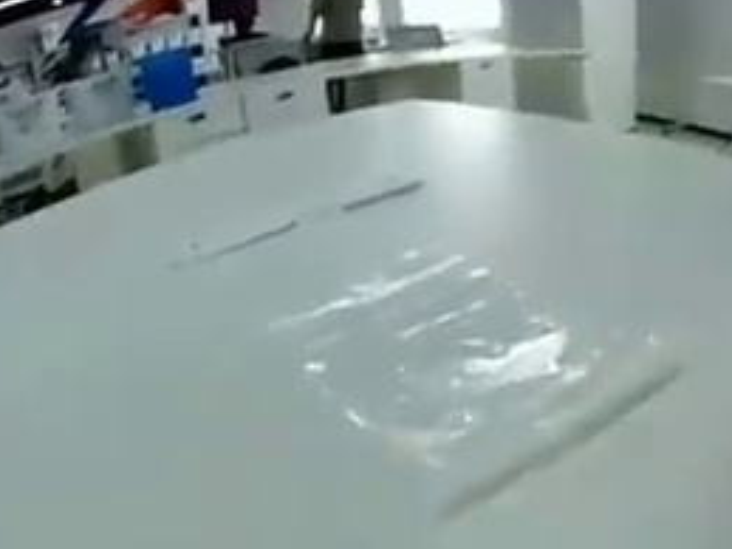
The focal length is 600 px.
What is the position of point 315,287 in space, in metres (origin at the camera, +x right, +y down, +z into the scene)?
(-0.038, 0.009, 0.454)

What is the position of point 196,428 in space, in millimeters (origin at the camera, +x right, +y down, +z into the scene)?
(-94, 80, 311)

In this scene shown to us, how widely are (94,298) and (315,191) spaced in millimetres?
292

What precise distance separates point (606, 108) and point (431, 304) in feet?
14.95

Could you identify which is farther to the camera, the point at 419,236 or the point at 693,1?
the point at 693,1

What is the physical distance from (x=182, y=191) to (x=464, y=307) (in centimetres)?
56.8

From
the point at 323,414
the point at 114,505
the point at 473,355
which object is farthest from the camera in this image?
the point at 473,355

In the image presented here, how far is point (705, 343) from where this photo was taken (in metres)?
0.32

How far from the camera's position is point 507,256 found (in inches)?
18.49

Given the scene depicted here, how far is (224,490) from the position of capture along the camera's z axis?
0.860 ft

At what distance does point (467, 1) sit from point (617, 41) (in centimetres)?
154.2

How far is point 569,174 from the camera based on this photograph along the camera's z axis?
680 millimetres

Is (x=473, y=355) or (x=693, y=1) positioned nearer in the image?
(x=473, y=355)

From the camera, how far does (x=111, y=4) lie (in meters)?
5.60

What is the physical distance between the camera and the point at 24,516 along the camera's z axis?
262 millimetres

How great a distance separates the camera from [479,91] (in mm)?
3623

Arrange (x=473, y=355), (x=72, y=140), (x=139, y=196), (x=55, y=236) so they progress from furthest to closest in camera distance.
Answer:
(x=72, y=140)
(x=139, y=196)
(x=55, y=236)
(x=473, y=355)

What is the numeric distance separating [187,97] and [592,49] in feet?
10.26

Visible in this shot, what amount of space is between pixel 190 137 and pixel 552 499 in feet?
7.98

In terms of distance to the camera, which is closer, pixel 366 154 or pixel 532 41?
pixel 366 154

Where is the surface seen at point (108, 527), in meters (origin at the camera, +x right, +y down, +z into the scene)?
(-0.126, 0.112, 0.248)

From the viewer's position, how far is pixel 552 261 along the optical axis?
0.45m

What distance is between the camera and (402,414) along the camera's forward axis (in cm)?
29.8
